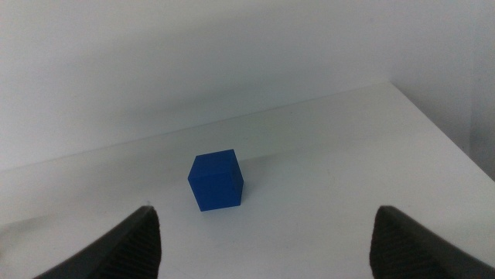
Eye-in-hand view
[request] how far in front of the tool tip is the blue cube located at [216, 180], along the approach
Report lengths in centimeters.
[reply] 25.7
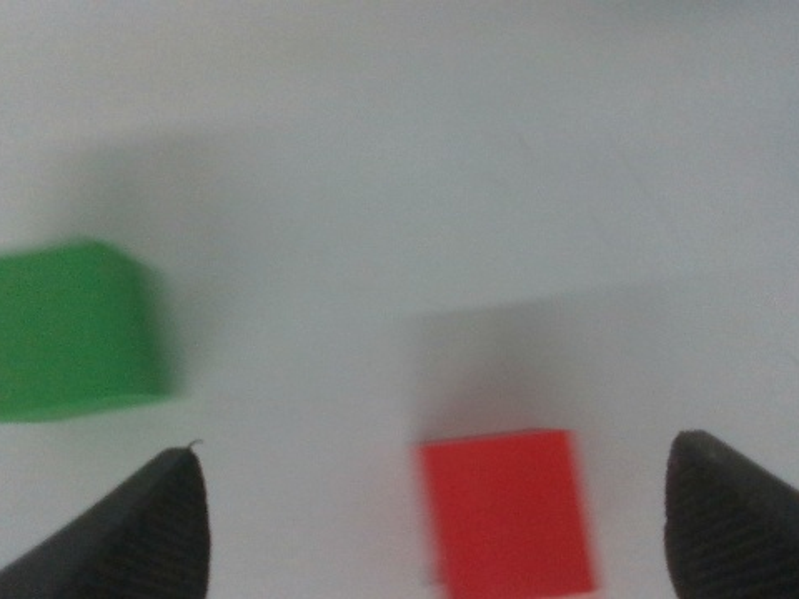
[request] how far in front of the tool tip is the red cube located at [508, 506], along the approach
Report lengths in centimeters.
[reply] 9.5
